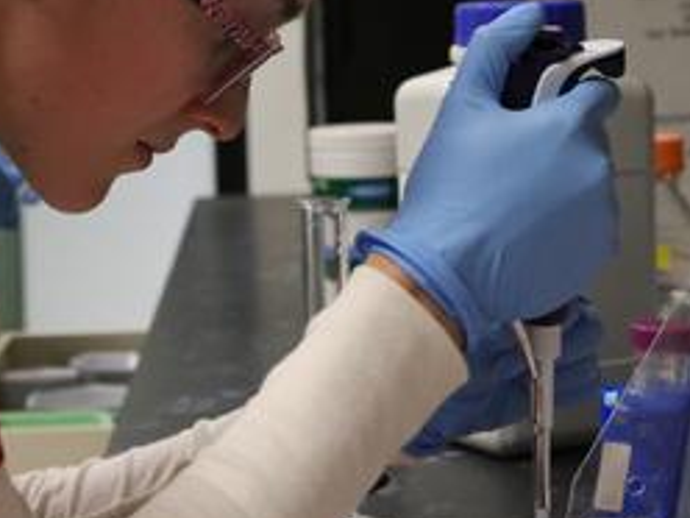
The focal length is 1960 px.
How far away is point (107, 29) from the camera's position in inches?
39.6

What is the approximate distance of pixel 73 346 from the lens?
2930mm

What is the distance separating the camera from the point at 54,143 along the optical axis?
1057 mm

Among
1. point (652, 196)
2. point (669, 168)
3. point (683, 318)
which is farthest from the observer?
point (669, 168)

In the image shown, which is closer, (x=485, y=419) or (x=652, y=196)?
(x=485, y=419)

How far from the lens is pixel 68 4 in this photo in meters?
1.00

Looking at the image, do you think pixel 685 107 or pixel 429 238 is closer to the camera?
pixel 429 238

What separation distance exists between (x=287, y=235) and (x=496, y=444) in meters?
1.36

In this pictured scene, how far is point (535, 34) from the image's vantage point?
3.75 feet

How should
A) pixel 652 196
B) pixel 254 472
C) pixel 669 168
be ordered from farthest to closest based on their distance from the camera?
pixel 669 168 > pixel 652 196 > pixel 254 472

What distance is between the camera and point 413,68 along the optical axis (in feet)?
10.0

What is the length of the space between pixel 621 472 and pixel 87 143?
0.38m

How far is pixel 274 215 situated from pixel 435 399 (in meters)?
2.11

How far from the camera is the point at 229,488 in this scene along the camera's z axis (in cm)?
95

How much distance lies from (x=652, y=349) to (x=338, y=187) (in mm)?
480

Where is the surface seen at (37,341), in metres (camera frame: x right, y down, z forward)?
(-0.46, 0.12, 2.90)

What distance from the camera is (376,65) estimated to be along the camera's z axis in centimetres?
303

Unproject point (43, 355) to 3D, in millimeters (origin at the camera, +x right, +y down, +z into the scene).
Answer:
(-453, 144, 2927)

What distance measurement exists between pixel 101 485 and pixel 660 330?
0.37 m

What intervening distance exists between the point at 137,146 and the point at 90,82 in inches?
2.6

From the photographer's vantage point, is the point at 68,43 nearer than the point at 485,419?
Yes

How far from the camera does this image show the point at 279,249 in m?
2.70

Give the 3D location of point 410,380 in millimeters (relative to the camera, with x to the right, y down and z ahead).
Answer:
(33, 61, 993)
